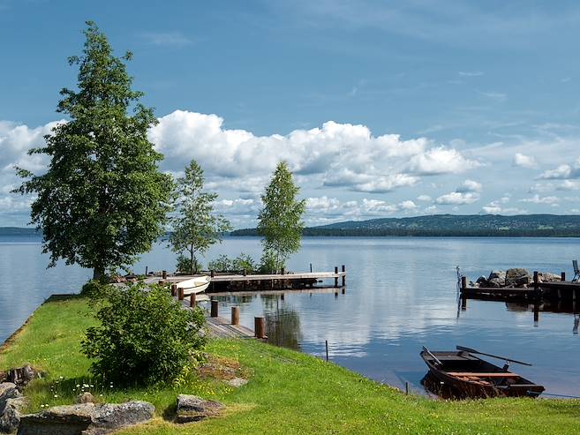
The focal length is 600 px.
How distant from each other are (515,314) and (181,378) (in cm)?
3650

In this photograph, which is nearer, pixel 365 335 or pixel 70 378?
pixel 70 378

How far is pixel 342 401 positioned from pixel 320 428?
2274 millimetres

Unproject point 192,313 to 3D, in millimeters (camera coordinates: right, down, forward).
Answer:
(-2630, 2585, 16255)

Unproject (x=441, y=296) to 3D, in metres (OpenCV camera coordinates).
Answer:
(14.04, 7.35, 55.66)

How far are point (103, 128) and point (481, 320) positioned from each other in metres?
28.3

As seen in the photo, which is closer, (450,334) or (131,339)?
(131,339)

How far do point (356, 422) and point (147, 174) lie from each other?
28032mm

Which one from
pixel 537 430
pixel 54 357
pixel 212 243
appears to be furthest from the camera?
pixel 212 243

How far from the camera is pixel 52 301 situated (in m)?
36.3

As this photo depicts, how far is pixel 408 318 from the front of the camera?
41053 mm

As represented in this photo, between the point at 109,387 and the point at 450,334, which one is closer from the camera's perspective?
the point at 109,387

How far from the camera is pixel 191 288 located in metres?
50.7

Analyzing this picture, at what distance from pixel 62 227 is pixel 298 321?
1614cm

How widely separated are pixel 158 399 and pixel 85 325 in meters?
13.0

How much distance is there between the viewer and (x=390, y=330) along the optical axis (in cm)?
3602

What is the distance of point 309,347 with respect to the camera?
3057 centimetres

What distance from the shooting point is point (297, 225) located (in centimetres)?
6862

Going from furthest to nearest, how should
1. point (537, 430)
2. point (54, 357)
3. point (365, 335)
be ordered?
point (365, 335)
point (54, 357)
point (537, 430)

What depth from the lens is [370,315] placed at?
42.7 metres

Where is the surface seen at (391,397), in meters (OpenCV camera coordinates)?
(2.73, 4.84, 16.20)

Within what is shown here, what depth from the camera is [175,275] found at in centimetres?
5925

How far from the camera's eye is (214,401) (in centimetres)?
1409
